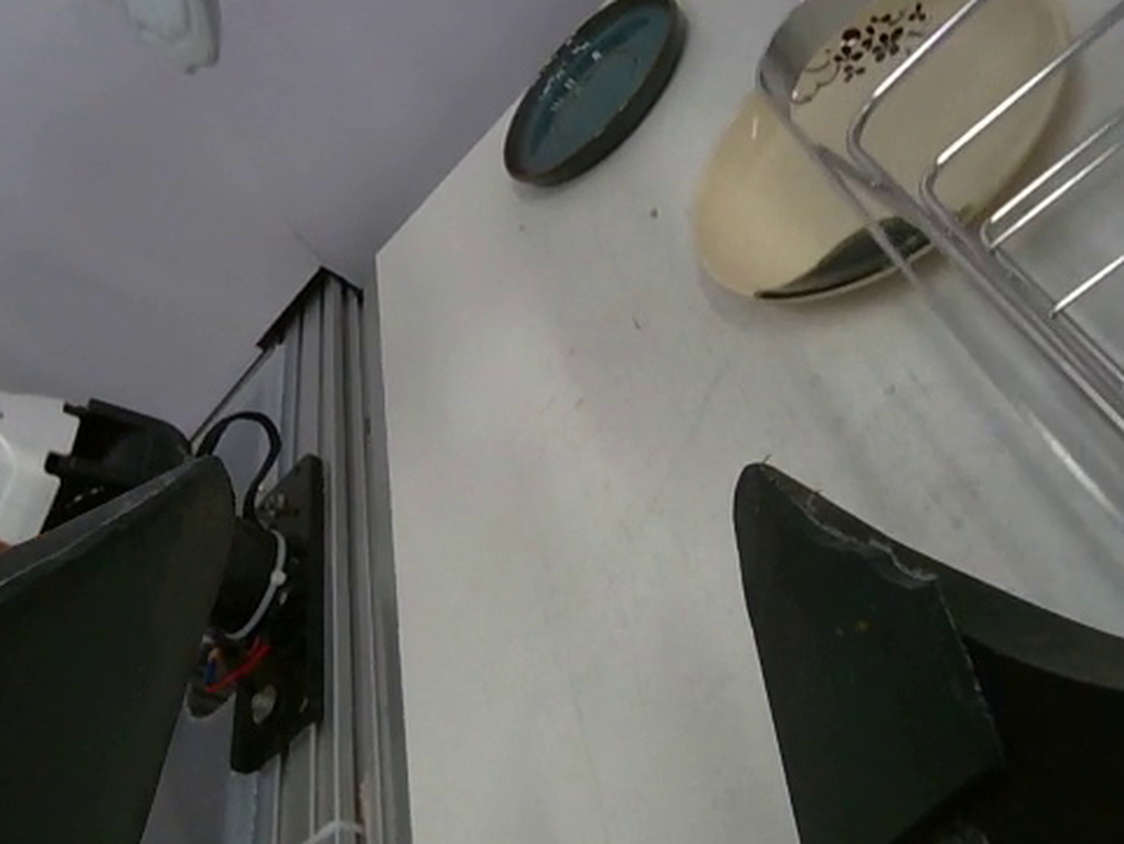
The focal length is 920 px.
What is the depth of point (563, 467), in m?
0.40
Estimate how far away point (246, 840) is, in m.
0.44
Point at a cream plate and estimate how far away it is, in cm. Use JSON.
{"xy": [782, 236], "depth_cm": 36.4}
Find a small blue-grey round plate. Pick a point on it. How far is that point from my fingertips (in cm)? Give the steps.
Where the fingertips would meet: pixel (481, 481), depth: about 14.9 cm
Small blue-grey round plate: pixel (605, 75), depth: about 55.6 cm
Forward = object depth - fingertip depth = 55.6 - 14.9 = 40.7 cm
Right of the fingertips: about 5.8 cm
Down from the fingertips: about -20.2 cm
Distance = sqrt(forward^2 + right^2 + down^2) = sqrt(40.7^2 + 5.8^2 + (-20.2)^2) = 45.8 cm
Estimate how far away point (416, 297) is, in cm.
62.0
